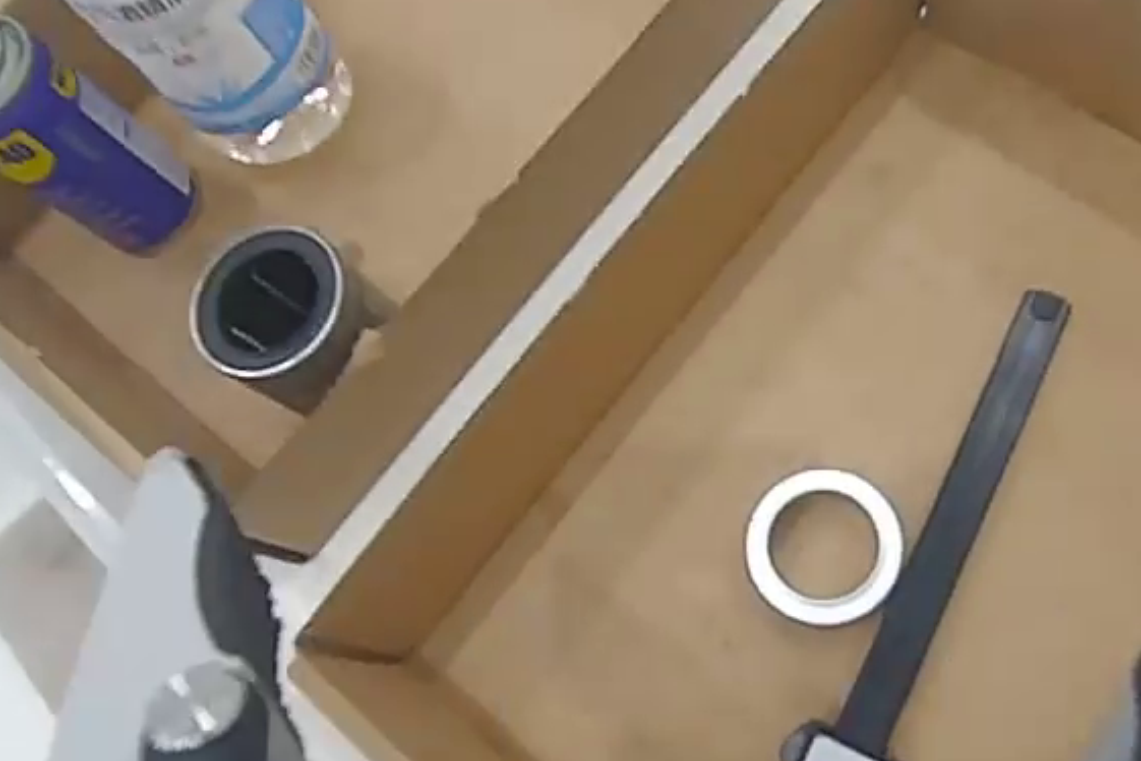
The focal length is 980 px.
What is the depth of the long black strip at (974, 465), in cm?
32.2
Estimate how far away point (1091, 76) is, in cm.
33.9
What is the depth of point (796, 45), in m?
0.312
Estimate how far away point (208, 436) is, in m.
0.357
